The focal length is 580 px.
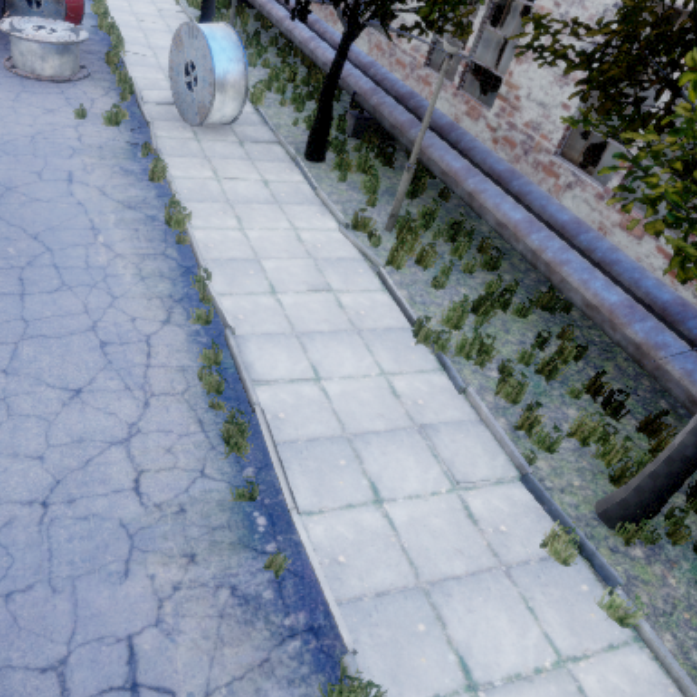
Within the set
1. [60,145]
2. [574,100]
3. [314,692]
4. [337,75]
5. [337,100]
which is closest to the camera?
[314,692]

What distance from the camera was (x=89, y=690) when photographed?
164 inches

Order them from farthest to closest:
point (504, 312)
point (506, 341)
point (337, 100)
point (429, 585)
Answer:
point (337, 100), point (504, 312), point (506, 341), point (429, 585)

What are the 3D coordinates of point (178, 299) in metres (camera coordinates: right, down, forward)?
(-2.54, -0.71, 8.35)

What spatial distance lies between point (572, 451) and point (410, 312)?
3084 mm

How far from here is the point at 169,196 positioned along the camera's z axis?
1071cm

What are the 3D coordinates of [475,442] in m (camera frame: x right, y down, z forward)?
(1.56, 1.22, 7.63)

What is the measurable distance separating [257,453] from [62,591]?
252 centimetres

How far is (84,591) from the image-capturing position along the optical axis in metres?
4.73

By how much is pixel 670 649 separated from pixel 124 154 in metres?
11.8

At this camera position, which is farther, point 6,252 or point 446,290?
point 446,290

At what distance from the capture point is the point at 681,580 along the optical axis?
6.83 m

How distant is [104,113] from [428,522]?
11.5 m

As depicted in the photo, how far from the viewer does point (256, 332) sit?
8234 mm

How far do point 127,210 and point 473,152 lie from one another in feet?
24.0

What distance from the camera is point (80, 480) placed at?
5558 millimetres

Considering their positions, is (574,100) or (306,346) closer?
(306,346)

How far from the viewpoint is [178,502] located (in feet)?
18.7

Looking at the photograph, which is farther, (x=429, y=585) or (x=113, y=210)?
(x=113, y=210)

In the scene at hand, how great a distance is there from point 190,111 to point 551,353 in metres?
9.75

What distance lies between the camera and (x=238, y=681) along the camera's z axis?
4.56 meters

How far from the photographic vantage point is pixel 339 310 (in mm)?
9214

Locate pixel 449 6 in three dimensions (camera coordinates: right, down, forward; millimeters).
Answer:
(1648, -5879, 10798)
